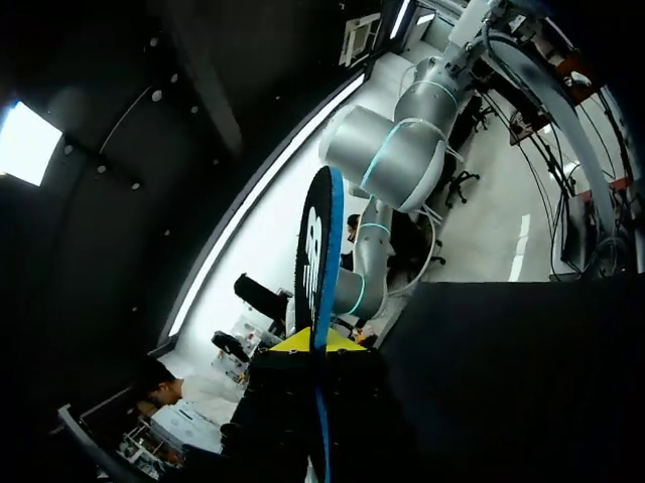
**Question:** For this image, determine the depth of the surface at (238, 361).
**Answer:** 2.944m

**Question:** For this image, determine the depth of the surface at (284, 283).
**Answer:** 3.106m

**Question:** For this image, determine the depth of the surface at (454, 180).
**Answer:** 2.485m

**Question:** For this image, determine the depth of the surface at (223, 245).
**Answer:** 2.958m

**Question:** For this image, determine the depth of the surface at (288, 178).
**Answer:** 3.310m

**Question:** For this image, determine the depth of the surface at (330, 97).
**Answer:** 3.120m

